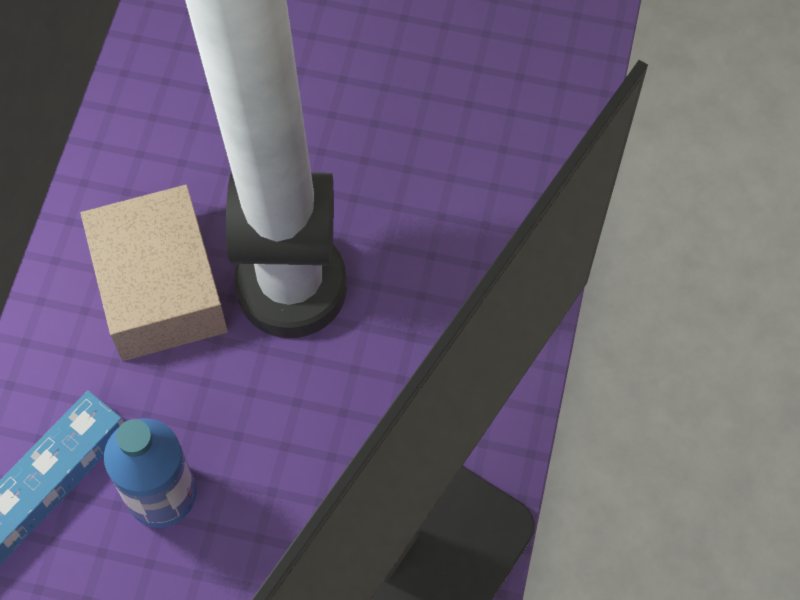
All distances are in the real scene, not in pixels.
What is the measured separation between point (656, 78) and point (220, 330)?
1.358 m

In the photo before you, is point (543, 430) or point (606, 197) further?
point (543, 430)

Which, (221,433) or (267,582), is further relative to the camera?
(221,433)

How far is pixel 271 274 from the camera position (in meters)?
1.419

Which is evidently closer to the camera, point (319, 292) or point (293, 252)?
point (293, 252)

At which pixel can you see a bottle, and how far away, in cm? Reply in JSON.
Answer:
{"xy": [150, 472], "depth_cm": 130.2}

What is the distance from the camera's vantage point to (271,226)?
1.308 meters

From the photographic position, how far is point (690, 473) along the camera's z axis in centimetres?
230.8

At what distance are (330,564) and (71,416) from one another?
481 mm

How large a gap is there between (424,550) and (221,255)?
1.249 feet

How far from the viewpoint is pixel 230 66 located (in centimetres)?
102.0

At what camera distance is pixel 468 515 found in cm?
141.2

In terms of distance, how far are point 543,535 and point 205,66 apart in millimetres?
1370

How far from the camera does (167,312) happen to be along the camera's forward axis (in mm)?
1434

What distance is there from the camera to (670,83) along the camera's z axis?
102.69 inches

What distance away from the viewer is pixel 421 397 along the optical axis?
995 millimetres

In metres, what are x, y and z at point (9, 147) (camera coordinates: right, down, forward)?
(-0.586, -0.229, 2.207)

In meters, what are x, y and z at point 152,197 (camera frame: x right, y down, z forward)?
(-0.250, -0.104, 1.487)
